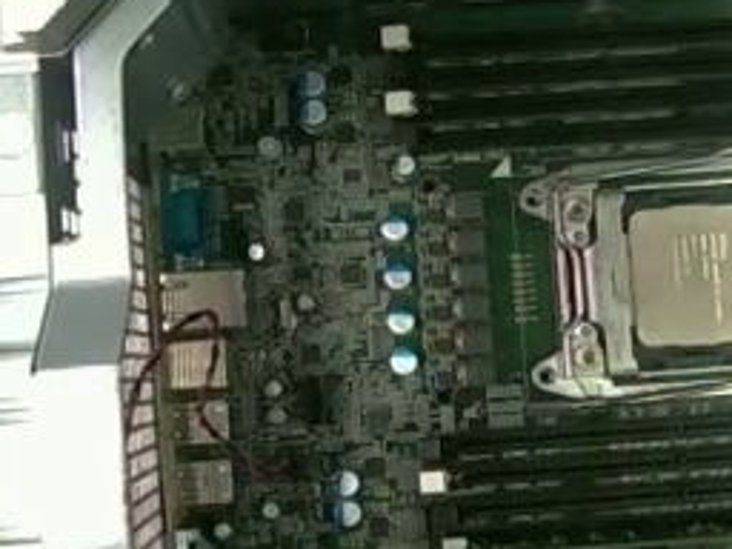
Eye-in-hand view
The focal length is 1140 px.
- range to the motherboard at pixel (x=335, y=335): 36 centimetres
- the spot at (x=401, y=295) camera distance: 36 centimetres
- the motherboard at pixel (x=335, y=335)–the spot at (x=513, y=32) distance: 11 centimetres
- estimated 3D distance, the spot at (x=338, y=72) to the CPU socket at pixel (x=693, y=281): 13 centimetres
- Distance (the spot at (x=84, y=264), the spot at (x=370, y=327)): 15 centimetres
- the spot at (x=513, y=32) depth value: 36 centimetres
